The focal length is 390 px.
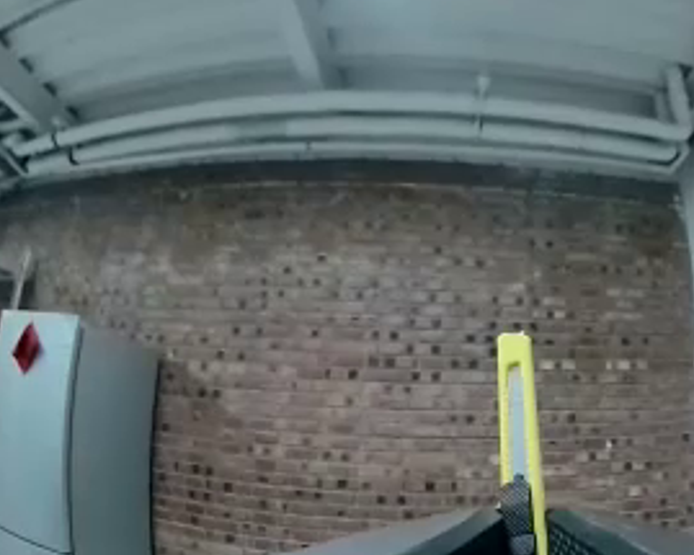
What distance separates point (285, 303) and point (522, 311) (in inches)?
41.73

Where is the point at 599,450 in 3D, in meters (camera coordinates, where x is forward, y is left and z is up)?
(1.272, -0.997, -0.733)

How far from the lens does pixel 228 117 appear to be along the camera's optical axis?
1877mm

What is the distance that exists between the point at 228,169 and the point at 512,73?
152.4 centimetres

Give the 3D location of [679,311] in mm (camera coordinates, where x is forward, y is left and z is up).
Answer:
(1341, -1502, -129)

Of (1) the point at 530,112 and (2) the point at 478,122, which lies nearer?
(1) the point at 530,112

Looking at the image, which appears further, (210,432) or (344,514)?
(210,432)

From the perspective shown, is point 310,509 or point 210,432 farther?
point 210,432

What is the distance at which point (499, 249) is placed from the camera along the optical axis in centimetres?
168.2

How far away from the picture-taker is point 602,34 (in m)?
1.304

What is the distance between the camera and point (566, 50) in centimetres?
144.9

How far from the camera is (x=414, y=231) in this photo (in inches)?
71.43

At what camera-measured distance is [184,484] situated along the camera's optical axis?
170.9 centimetres

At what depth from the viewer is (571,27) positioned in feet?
4.388

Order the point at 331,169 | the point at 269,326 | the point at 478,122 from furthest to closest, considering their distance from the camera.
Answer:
the point at 331,169 > the point at 269,326 > the point at 478,122

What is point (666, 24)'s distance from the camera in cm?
111.8

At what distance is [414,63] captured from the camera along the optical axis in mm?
1789

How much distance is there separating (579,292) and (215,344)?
1.674 meters

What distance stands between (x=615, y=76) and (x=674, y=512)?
2102 mm

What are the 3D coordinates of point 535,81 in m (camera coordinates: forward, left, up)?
(1.671, -0.835, 0.999)

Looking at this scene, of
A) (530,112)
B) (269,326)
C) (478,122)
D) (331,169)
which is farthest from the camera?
(331,169)

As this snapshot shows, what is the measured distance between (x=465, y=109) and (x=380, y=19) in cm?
56.5

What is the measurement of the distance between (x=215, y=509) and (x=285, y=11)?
2013mm
